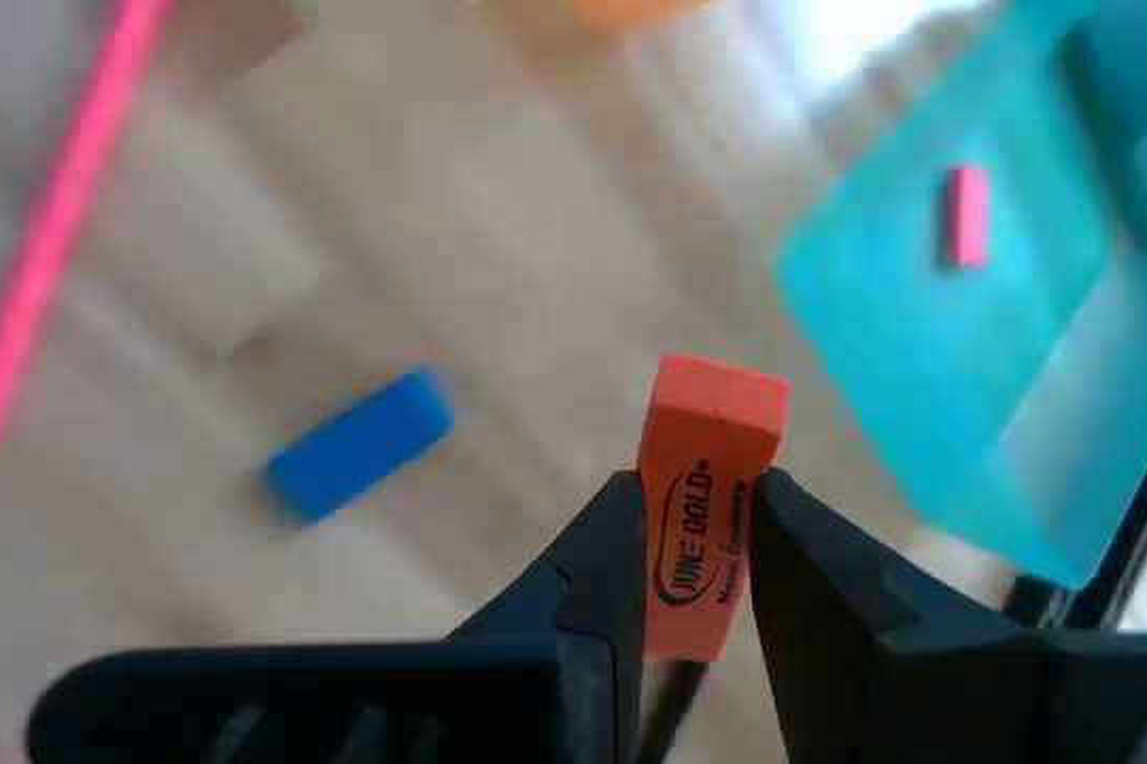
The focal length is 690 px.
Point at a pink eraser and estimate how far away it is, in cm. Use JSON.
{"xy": [967, 177], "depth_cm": 32.7}
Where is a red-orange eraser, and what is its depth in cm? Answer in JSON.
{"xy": [721, 404], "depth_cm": 9.5}
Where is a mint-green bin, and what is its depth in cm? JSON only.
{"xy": [1014, 363], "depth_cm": 36.6}
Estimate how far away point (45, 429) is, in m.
0.164
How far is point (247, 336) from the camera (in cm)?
18.5
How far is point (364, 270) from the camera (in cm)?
20.0
